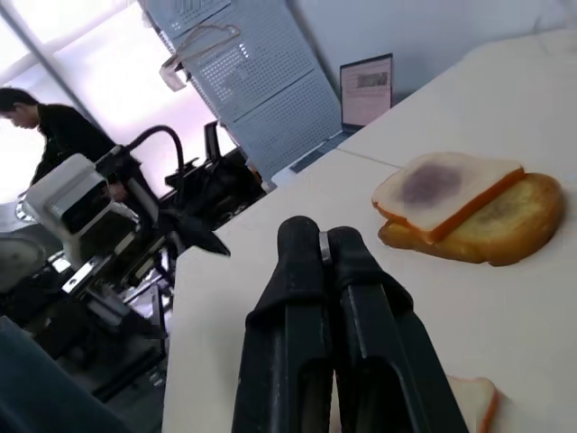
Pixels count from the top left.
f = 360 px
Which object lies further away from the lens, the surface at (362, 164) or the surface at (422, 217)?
the surface at (362, 164)
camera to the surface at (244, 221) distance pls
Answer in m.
0.642m
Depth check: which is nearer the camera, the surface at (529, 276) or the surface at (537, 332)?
the surface at (537, 332)
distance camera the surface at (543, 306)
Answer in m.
0.222m
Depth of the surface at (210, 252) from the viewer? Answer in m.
0.272m
